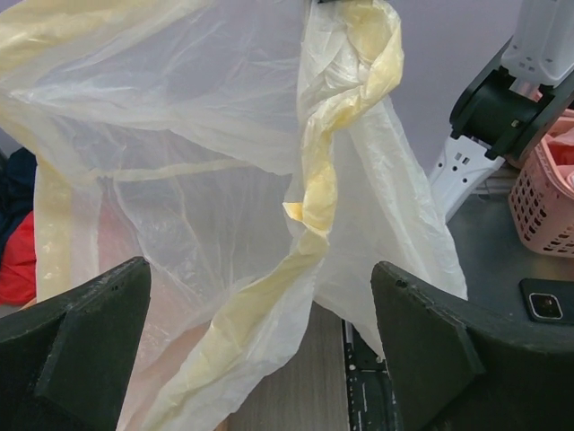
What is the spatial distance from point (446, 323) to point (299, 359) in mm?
559

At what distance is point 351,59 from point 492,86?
360mm

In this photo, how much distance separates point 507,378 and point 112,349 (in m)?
0.097

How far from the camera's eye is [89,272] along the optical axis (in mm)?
258

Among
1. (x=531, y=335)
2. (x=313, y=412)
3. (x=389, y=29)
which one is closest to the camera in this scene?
(x=531, y=335)

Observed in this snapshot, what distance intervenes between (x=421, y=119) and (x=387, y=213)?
1.903 ft

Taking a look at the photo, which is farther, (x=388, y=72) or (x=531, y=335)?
(x=388, y=72)

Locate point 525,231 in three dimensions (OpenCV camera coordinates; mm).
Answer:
(427, 28, 714)

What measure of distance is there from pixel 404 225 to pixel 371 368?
0.456 meters

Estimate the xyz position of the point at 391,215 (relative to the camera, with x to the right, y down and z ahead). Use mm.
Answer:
(55, 0, 209)

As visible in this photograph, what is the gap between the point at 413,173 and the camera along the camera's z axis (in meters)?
0.201

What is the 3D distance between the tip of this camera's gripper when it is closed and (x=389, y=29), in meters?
0.104

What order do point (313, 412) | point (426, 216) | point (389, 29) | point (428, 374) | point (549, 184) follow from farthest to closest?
1. point (549, 184)
2. point (313, 412)
3. point (426, 216)
4. point (389, 29)
5. point (428, 374)

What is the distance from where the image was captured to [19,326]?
0.251ft

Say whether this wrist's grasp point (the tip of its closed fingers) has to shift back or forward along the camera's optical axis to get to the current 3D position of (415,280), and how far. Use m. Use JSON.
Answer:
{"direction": "back", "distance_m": 0.033}

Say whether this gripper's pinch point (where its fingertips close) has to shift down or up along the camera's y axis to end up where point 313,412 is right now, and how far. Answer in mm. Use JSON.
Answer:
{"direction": "down", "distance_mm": 268}

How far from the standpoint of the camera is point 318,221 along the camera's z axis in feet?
0.516

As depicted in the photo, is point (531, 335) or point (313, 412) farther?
point (313, 412)

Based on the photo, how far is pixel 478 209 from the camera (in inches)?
30.97

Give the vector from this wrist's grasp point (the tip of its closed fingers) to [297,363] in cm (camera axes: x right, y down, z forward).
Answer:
(2.6, 21.2, 45.7)

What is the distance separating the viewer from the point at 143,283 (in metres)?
0.136

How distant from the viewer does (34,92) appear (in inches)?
7.97

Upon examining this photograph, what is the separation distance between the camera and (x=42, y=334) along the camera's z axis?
0.075 m

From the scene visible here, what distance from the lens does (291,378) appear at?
0.591 metres

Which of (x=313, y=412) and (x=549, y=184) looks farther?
(x=549, y=184)

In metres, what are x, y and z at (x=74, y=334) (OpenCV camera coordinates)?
(-0.049, 0.028, 0.086)

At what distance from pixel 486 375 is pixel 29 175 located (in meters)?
0.844
